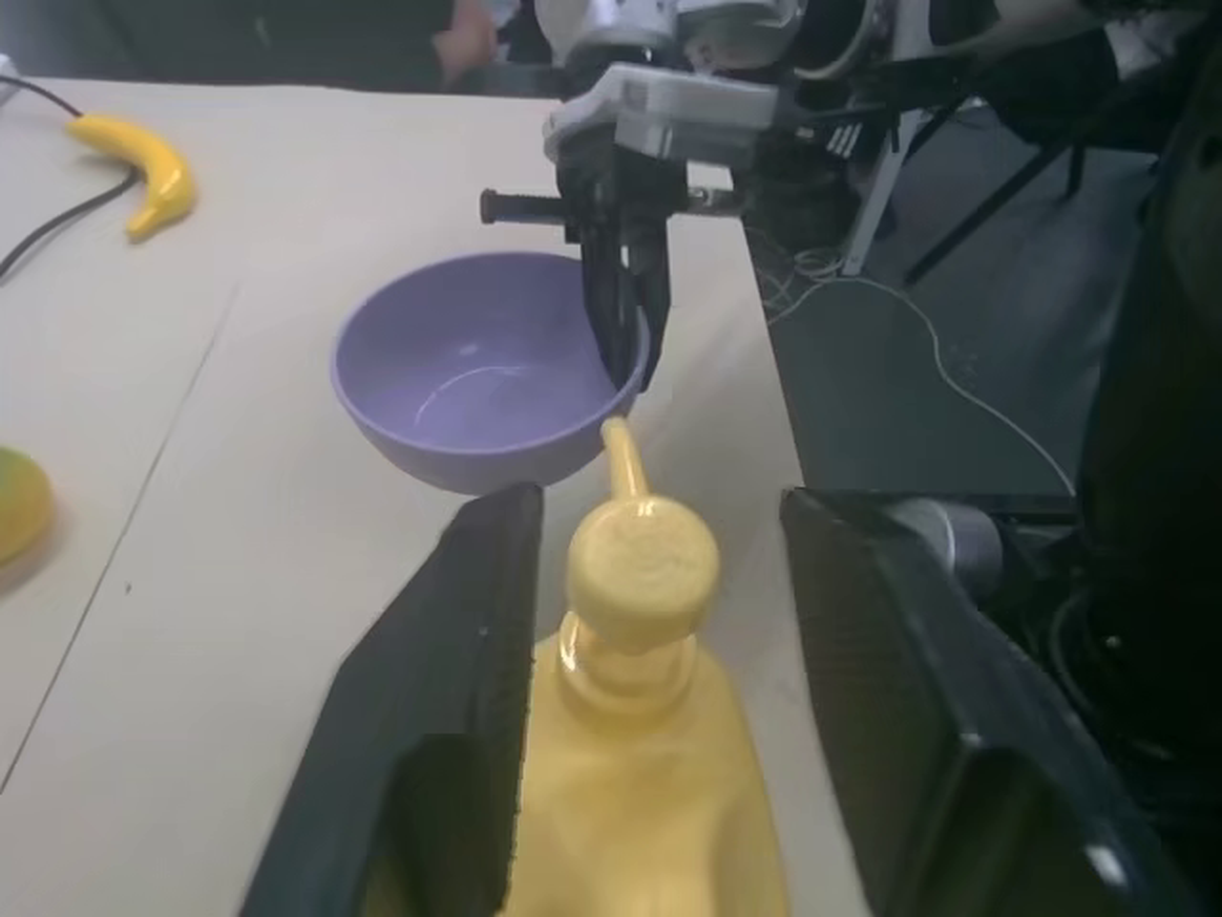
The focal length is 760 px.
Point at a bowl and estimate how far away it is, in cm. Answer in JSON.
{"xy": [468, 373], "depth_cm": 36.0}
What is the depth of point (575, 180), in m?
0.30
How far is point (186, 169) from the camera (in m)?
0.60
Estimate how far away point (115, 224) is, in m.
0.58
